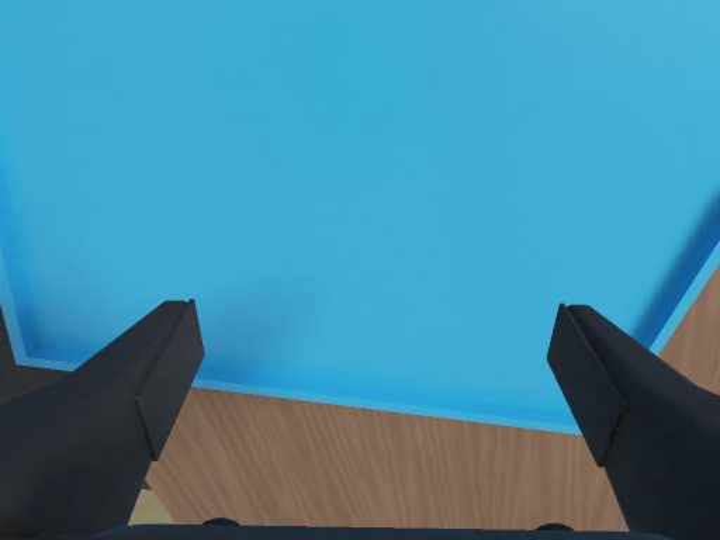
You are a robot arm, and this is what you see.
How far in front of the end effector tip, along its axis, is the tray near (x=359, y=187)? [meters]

Still 0.088 meters.

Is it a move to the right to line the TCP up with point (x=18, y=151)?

no

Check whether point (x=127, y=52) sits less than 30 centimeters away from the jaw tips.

yes

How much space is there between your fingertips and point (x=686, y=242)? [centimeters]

15.8 centimeters from the fingertips.

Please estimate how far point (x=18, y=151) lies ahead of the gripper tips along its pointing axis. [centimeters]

Something like 8.5 centimeters.

